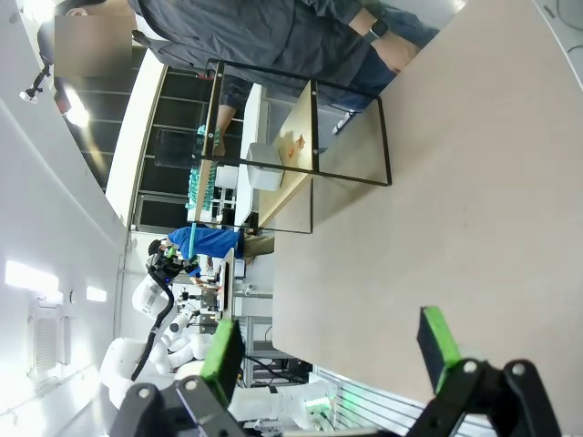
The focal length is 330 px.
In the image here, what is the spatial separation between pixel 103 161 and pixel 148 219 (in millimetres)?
1243

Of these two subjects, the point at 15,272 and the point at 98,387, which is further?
the point at 98,387

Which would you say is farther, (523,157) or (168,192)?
(168,192)

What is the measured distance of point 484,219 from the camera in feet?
1.257

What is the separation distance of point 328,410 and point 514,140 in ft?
2.943

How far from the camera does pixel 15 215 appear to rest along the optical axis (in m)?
1.793

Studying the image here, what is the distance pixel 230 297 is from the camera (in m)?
2.340

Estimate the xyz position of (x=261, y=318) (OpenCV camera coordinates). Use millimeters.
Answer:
(-179, 666, 2412)

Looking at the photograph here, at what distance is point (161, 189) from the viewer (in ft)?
16.757

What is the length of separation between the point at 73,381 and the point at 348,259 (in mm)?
3616

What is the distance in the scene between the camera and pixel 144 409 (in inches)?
3.06

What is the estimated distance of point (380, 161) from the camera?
0.646 meters

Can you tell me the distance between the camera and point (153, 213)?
5049mm

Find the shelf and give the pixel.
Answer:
(301, 137)

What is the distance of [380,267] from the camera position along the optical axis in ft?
2.028

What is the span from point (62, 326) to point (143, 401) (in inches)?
138.38

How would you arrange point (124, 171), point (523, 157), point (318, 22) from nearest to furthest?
point (523, 157), point (318, 22), point (124, 171)

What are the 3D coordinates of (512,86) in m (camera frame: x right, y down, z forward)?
(0.293, -0.184, 0.332)
